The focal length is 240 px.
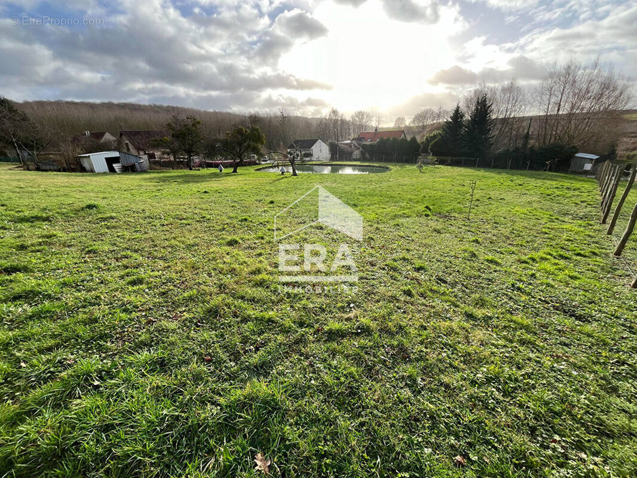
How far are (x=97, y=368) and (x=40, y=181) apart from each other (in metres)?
19.6

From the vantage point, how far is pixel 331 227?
305 inches

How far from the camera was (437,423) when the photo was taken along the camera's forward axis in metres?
2.22

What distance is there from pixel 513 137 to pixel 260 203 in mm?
46855

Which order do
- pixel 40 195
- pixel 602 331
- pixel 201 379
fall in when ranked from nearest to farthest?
pixel 201 379
pixel 602 331
pixel 40 195

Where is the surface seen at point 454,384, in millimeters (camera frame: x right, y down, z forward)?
(1490, 1595, 2598)

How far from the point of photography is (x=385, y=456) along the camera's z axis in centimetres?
199

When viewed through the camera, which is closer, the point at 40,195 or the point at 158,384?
the point at 158,384

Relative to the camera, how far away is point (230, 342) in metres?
3.05

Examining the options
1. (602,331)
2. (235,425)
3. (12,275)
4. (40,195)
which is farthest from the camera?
(40,195)

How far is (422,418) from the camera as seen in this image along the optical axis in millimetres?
2258

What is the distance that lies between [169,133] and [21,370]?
1811 inches

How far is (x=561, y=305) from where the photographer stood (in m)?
4.01

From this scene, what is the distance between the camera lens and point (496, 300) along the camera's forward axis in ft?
13.5

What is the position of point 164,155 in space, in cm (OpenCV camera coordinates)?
(-2291, -1241, 3528)

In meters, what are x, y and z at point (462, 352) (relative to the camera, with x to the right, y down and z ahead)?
(1.83, 1.45, 3.02)

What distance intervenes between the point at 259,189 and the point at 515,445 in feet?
48.8

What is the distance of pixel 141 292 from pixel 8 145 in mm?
42739

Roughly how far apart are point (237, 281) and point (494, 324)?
4.29 meters

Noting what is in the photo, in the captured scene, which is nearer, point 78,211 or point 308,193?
point 78,211

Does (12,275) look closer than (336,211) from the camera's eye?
Yes

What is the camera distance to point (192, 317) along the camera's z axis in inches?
137

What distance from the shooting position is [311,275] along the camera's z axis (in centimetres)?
486
